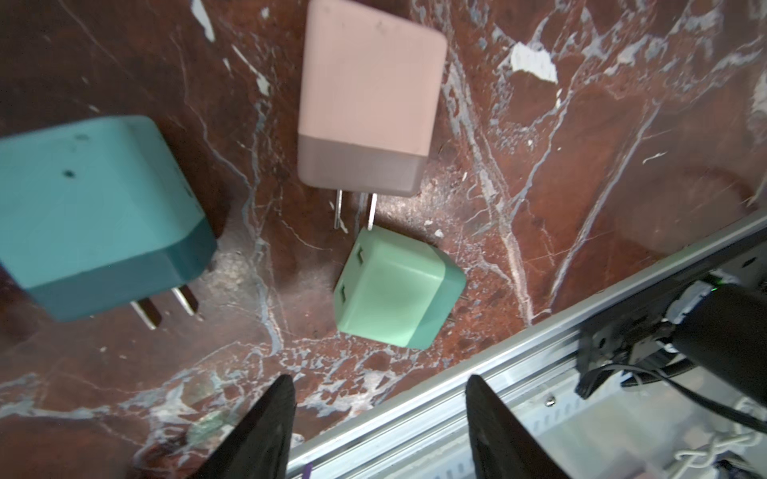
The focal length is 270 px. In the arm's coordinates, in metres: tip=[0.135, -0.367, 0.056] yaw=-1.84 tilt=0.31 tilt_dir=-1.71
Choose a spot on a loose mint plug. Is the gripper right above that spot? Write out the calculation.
Loose mint plug: pixel (394, 290)
Spot straight below the gripper: (350, 307)
Gap right in the picture ≈ 0.012 m
Gap up in the picture ≈ 0.024 m
Picture right, in the arm's axes = (cos(yaw), sin(yaw)) = (cos(-1.84), sin(-1.84)) = (-0.266, -0.964)
Picture up, in the arm's axes = (-sin(yaw), cos(yaw)) = (0.964, -0.266)
Move = gap right · picture right + gap up · picture up = 0.012 · (-0.266, -0.964) + 0.024 · (0.964, -0.266) = (0.020, -0.018) m
Goal = tip + move = (0.135, -0.367) + (0.020, -0.018) = (0.155, -0.385) m
Distance to move = √(0.020² + (-0.018)²) = 0.027 m
Lined up (within 0.02 m)? 0.027 ≥ 0.02, so no
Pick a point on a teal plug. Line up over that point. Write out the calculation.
Teal plug: pixel (95, 216)
Spot straight below the gripper: (350, 307)
Gap right in the picture ≈ -0.069 m
Gap up in the picture ≈ 0.062 m
Picture right, in the arm's axes = (cos(yaw), sin(yaw)) = (cos(-1.84), sin(-1.84)) = (-0.266, -0.964)
Picture up, in the arm's axes = (-sin(yaw), cos(yaw)) = (0.964, -0.266)
Move = gap right · picture right + gap up · picture up = -0.069 · (-0.266, -0.964) + 0.062 · (0.964, -0.266) = (0.078, 0.050) m
Goal = tip + move = (0.135, -0.367) + (0.078, 0.050) = (0.213, -0.317) m
Distance to move = √(0.078² + 0.050²) = 0.093 m
Lined up before moving (within 0.02 m)? 0.093 ≥ 0.02, so no
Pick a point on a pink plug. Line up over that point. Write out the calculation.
Pink plug: pixel (364, 95)
Spot straight below the gripper: (350, 307)
Gap right in the picture ≈ 0.002 m
Gap up in the picture ≈ 0.088 m
Picture right, in the arm's axes = (cos(yaw), sin(yaw)) = (cos(-1.84), sin(-1.84)) = (-0.266, -0.964)
Picture up, in the arm's axes = (-sin(yaw), cos(yaw)) = (0.964, -0.266)
Move = gap right · picture right + gap up · picture up = 0.002 · (-0.266, -0.964) + 0.088 · (0.964, -0.266) = (0.084, -0.025) m
Goal = tip + move = (0.135, -0.367) + (0.084, -0.025) = (0.219, -0.392) m
Distance to move = √(0.084² + (-0.025)²) = 0.088 m
Lined up before moving (within 0.02 m)? 0.088 ≥ 0.02, so no
